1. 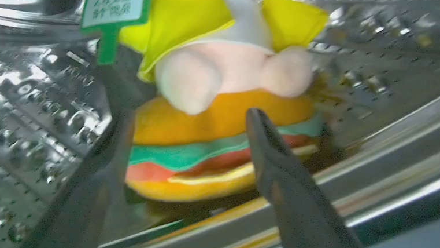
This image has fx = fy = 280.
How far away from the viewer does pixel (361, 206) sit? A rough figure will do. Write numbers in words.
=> four inches
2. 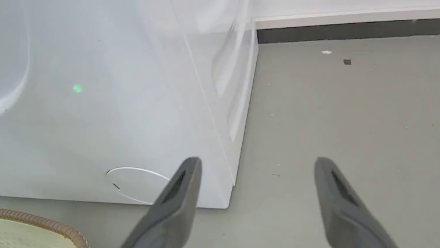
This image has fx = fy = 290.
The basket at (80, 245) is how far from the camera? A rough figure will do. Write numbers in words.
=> twelve inches
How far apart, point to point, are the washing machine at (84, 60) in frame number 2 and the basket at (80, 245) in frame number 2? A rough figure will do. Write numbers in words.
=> eight inches
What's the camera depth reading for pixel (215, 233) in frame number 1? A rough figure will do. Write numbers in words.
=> five inches
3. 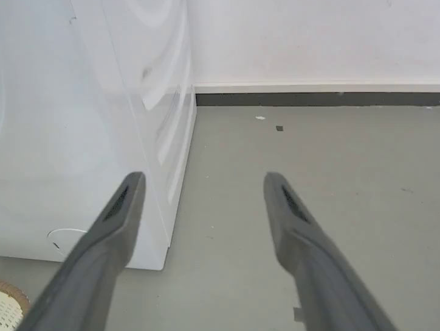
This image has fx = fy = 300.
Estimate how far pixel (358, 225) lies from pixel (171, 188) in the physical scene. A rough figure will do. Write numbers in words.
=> fourteen inches
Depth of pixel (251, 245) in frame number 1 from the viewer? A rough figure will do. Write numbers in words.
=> five inches
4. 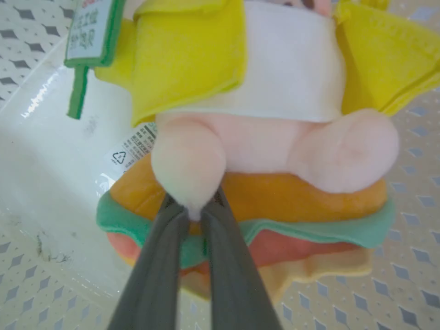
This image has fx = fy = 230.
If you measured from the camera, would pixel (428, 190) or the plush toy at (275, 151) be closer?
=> the plush toy at (275, 151)
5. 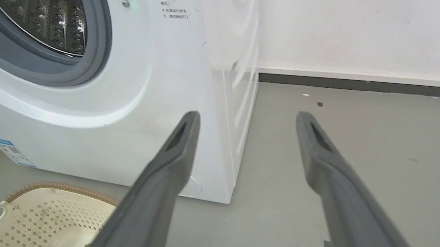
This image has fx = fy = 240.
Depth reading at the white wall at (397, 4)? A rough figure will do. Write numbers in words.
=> twenty-four inches
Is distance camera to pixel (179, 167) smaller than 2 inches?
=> no
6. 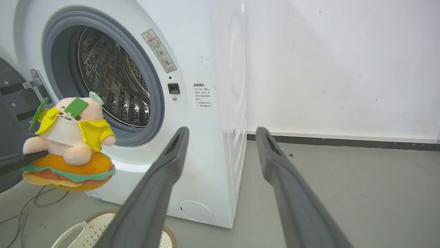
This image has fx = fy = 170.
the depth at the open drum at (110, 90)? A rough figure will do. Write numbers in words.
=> twenty-four inches
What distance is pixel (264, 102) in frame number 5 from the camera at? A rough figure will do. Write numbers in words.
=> thirty-three inches
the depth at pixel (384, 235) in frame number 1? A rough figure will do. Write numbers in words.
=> four inches
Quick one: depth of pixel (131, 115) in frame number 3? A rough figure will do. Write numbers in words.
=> thirteen inches
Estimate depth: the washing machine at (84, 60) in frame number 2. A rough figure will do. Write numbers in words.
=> ten inches
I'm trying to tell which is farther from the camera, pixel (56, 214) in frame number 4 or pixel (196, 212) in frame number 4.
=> pixel (56, 214) in frame number 4
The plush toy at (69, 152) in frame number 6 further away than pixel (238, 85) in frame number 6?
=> no
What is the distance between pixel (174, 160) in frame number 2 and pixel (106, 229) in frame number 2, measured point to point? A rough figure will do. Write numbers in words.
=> nine inches
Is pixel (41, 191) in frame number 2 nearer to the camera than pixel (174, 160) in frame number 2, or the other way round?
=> pixel (174, 160) in frame number 2
